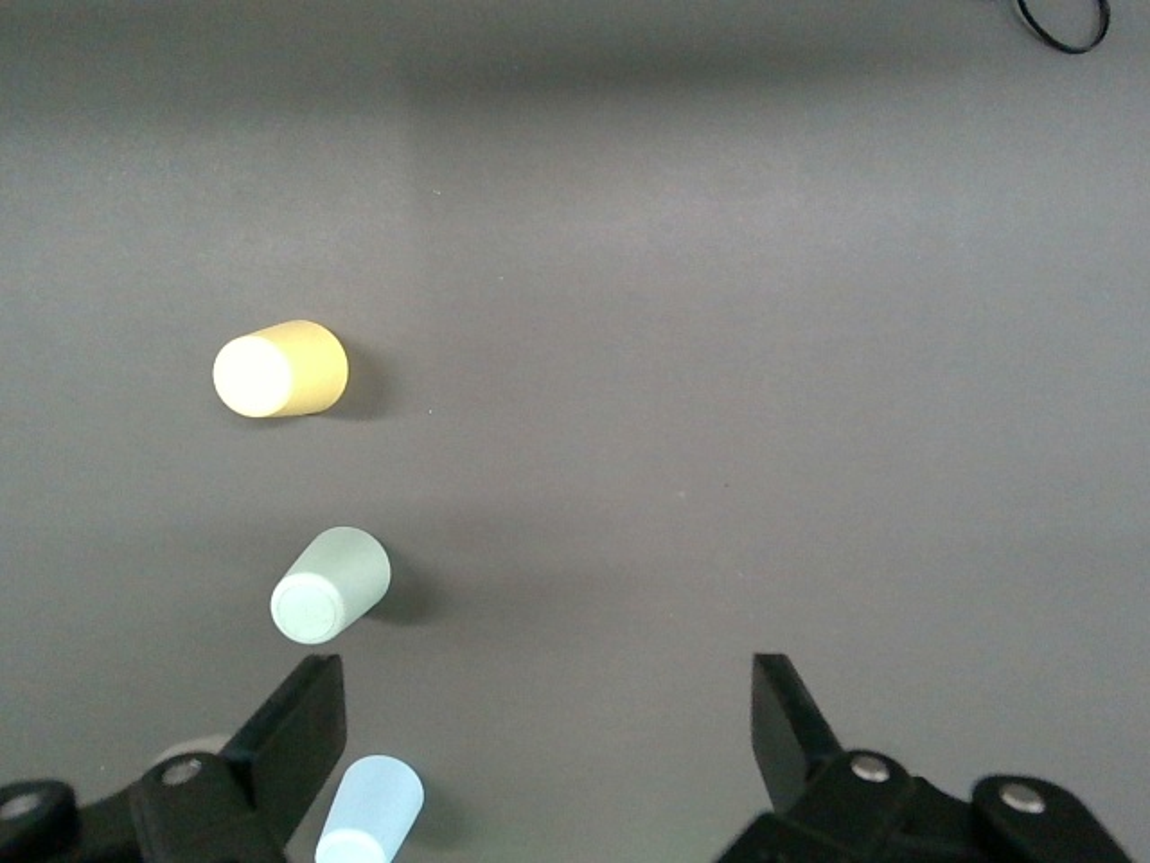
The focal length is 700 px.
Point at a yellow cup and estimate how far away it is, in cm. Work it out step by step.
Position in the image: (284, 369)
Opposite edges: (214, 384), (345, 358)
Apparent size = √((345 - 214)² + (384 - 358)²) = 134 px
Real size ≈ 10.1 cm
Depth = focal length × real size / apparent size = 700 × 10.1 / 134 = 52.8 cm
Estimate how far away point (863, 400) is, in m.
0.560
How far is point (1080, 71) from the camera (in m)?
0.515
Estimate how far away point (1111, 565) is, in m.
0.581
